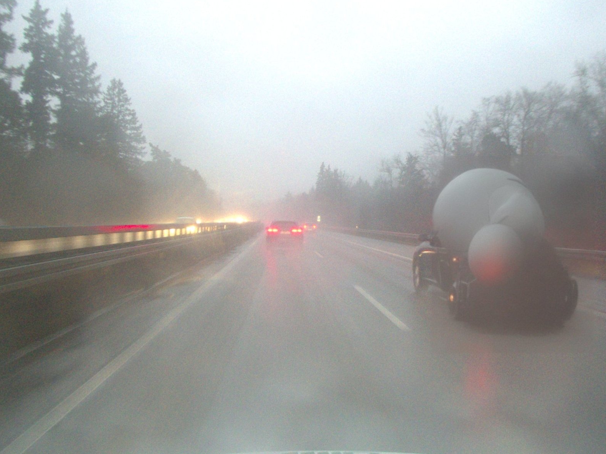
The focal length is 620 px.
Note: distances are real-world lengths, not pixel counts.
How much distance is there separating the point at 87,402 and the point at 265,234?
24077 millimetres

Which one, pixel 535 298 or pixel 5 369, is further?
pixel 535 298

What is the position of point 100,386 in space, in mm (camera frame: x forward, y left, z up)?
(5763, 1885, -1416)

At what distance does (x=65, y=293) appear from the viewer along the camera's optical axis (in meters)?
10.4

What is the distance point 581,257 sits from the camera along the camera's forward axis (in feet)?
30.5

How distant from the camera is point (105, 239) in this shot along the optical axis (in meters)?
14.5

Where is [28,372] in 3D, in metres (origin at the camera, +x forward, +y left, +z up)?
(6.31, 2.80, -1.42)

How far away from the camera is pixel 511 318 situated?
9121mm

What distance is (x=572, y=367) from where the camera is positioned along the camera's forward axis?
9.07 m

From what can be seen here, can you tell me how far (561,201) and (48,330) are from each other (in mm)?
7307

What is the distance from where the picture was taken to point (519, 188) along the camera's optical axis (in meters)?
9.30

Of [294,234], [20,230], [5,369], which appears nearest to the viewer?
[5,369]

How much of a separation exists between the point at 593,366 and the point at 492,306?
1.65m

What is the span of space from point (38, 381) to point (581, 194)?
7719 millimetres

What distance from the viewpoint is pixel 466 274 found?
9408mm

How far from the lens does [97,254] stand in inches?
520

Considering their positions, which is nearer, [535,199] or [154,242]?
[535,199]

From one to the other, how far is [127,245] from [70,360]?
30.6ft

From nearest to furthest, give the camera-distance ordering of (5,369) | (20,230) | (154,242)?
(5,369)
(20,230)
(154,242)

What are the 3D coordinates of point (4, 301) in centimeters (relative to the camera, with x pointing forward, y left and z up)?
(908, 439, -105)

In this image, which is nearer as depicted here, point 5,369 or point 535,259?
point 5,369

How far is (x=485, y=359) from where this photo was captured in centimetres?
922

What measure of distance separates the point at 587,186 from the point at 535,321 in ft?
6.82
